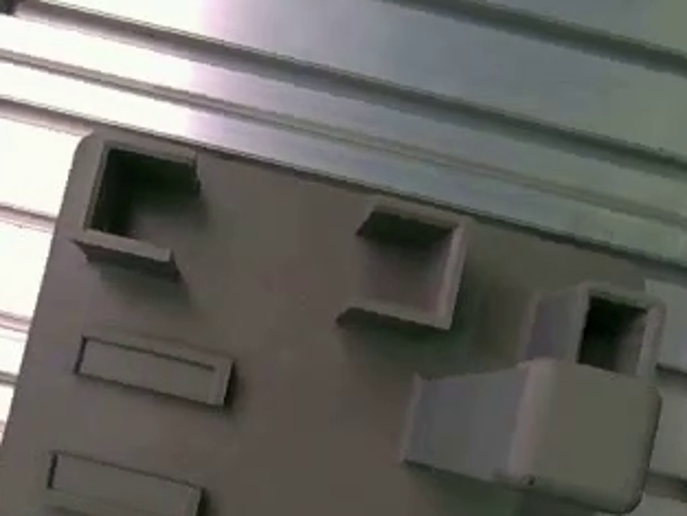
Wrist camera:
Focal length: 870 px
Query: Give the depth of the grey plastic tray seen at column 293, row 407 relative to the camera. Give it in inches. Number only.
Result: 12.3
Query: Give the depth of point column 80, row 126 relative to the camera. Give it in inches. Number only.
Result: 12.8
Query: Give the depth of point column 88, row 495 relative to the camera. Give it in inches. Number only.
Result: 11.3
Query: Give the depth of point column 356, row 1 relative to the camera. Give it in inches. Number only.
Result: 13.6
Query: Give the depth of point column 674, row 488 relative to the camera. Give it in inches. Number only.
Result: 13.3
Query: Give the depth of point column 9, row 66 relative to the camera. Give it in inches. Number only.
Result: 12.8
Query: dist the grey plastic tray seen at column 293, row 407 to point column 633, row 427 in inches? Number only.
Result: 5.9
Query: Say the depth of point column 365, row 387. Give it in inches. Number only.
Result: 12.5
